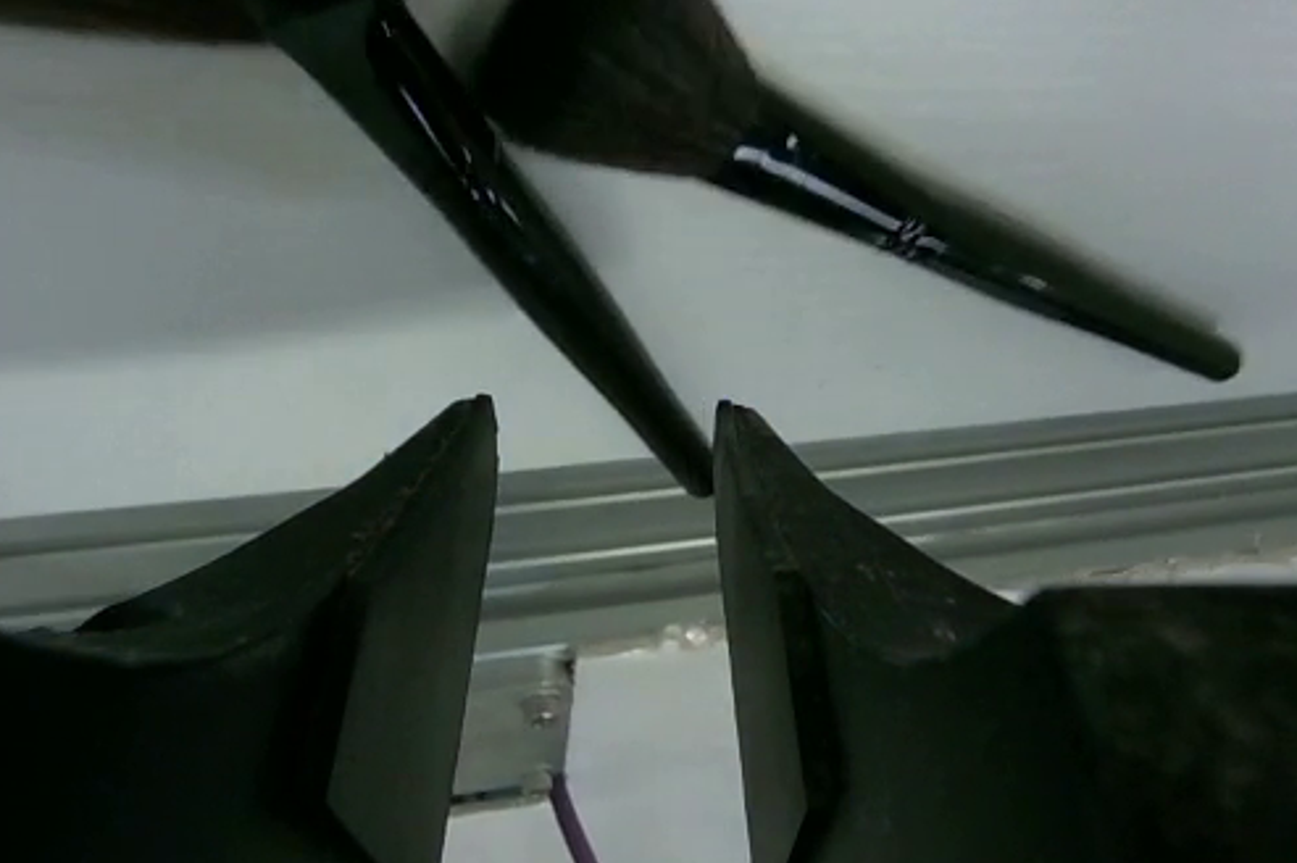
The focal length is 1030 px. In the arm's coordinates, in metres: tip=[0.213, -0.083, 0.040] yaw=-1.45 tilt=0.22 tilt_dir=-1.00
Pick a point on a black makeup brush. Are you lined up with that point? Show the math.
Black makeup brush: pixel (614, 64)
Spot straight below the gripper: (568, 266)
Gap right in the image ~ 0.008 m
Gap up in the image ~ 0.041 m
Image right, in the arm's axes = (cos(yaw), sin(yaw)) = (cos(-1.45), sin(-1.45)) = (0.121, -0.993)
Image up, in the arm's axes = (-sin(yaw), cos(yaw)) = (0.993, 0.121)
Move = gap right * image right + gap up * image up = 0.008 * (0.121, -0.993) + 0.041 * (0.993, 0.121) = (0.042, -0.003) m
Target = tip + move = (0.213, -0.083) + (0.042, -0.003) = (0.255, -0.086) m
Distance to move = sqrt(0.042**2 + (-0.003)**2) = 0.042 m
Lined up (within 0.02 m)? 0.042 >= 0.02, so no
